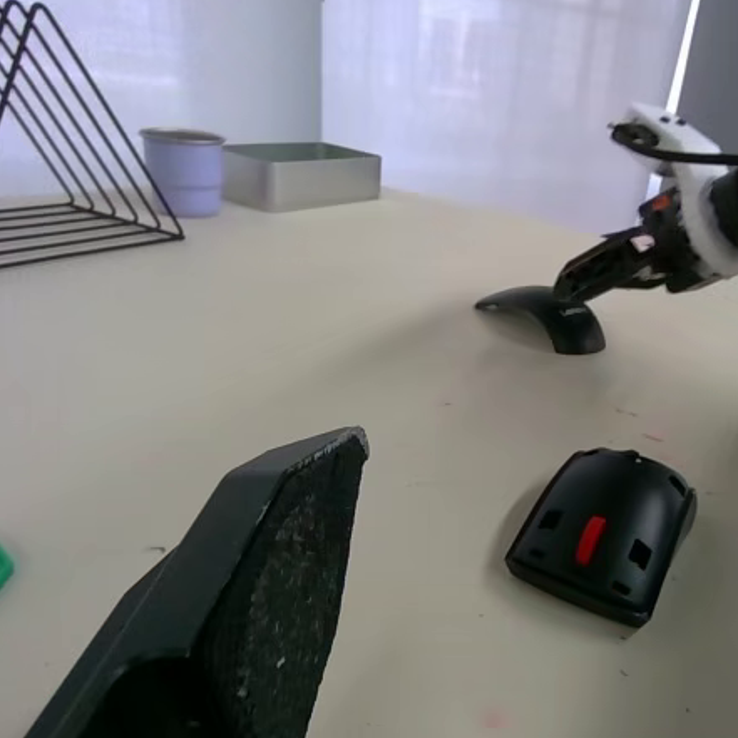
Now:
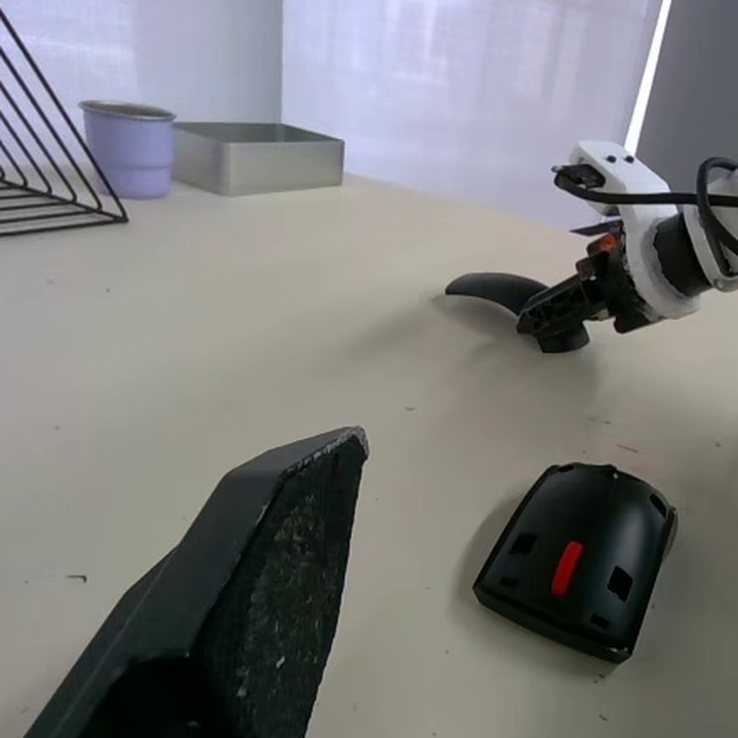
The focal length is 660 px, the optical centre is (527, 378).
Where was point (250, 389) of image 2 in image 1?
[299, 387]
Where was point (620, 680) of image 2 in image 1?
[641, 640]
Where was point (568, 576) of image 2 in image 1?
[590, 547]
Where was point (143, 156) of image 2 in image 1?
[195, 178]
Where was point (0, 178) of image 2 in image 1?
[70, 202]
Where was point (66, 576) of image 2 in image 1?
[145, 547]
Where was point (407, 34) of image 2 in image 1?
[440, 50]
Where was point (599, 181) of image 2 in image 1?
moved
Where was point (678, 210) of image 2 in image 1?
moved
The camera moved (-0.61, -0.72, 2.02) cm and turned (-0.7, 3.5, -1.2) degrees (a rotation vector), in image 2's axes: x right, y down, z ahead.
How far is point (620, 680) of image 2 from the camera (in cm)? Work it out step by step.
Match in image 1: (641, 640)
Lens distortion: small
Without the rotation = (641, 640) rotated by (0.7, -3.5, 1.2) degrees = (594, 630)
Parallax in y = 630 - 680 = -50 px
Pixels from centre = 630 - 378 = 252 px
Depth = (focal length * move down - pixels from centre * move ahead) / parallax = (660 * (-0.72) - 252 * 2.02) / (-50) = (-475.2 - 509.04) / (-50) = -984.24 / (-50) = 19.7 cm
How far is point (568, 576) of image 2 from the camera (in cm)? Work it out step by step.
Match in image 1: (590, 547)
Lens distortion: small
Without the rotation = (590, 547) rotated by (0.7, -3.5, 1.2) degrees = (546, 539)
Parallax in y = 539 - 576 = -37 px
Pixels from centre = 539 - 378 = 161 px
Depth = (focal length * move down - pixels from centre * move ahead) / parallax = (660 * (-0.72) - 161 * 2.02) / (-37) = (-475.2 - 325.22) / (-37) = -800.42 / (-37) = 21.6 cm
